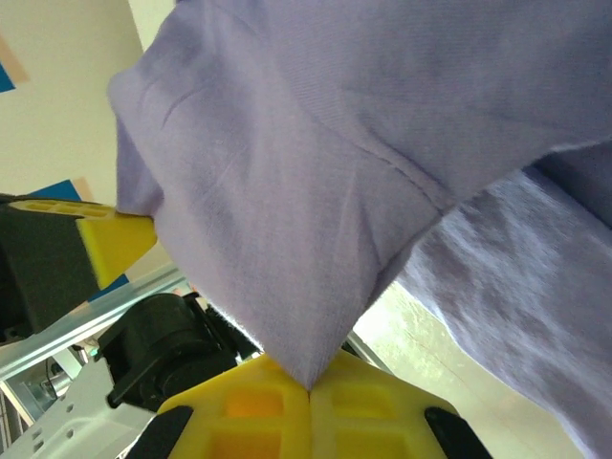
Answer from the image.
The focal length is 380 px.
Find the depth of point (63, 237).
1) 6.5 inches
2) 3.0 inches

1

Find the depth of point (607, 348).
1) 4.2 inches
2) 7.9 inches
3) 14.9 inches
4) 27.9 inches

1

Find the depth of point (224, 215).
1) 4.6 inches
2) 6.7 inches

1

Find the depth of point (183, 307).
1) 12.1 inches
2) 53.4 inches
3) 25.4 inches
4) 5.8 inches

1

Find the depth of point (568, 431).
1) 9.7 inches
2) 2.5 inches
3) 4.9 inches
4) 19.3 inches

3

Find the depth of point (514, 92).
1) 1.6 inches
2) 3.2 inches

2

